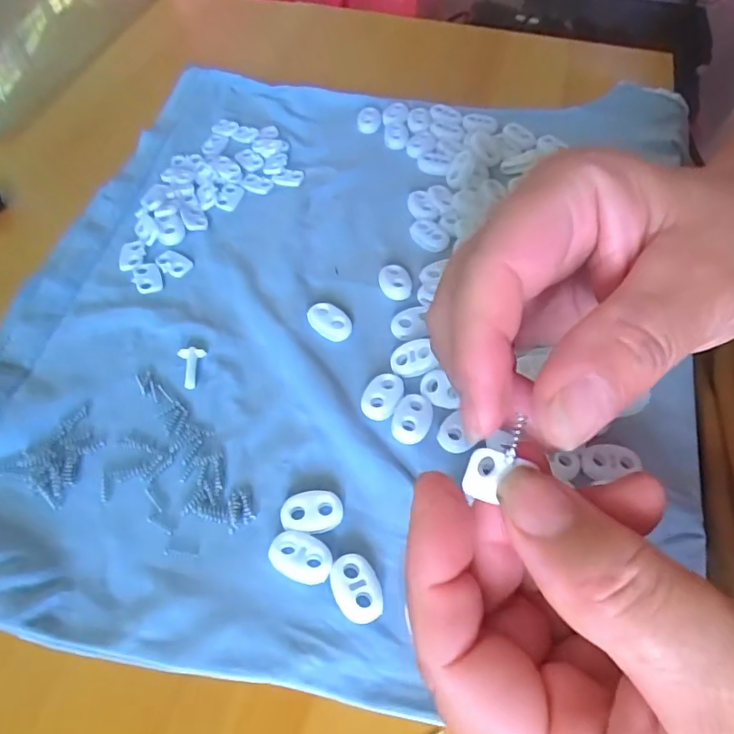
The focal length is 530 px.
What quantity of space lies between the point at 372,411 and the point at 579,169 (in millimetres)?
119

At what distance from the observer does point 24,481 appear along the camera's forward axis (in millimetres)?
202

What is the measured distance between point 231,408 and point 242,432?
0.013 m

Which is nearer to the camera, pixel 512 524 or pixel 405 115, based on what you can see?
pixel 512 524

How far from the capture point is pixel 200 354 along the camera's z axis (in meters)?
0.234

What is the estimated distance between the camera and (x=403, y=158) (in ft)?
1.041

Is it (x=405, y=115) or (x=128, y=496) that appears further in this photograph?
(x=405, y=115)

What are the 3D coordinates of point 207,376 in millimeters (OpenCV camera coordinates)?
(-69, 4, 231)

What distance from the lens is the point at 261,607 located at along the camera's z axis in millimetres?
177

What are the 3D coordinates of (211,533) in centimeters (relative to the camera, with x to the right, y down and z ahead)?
(-5.6, 6.0, 19.2)

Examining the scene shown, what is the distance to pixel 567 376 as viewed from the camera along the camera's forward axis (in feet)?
0.387

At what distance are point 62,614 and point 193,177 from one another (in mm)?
230

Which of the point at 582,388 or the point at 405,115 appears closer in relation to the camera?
the point at 582,388

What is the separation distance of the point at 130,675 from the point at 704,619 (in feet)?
0.538

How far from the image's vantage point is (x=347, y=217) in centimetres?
29.1

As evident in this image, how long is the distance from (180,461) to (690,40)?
2.056 feet

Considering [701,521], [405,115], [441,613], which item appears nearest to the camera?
[441,613]

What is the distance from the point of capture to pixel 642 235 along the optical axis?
135 millimetres

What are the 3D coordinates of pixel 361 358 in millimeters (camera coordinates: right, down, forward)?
(-2, -4, 238)

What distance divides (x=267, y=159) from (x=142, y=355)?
14.8 cm

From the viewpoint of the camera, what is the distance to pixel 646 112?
339mm

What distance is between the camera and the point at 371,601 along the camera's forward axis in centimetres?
17.6

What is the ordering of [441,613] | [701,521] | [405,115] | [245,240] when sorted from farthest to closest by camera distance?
[405,115] > [245,240] > [701,521] > [441,613]
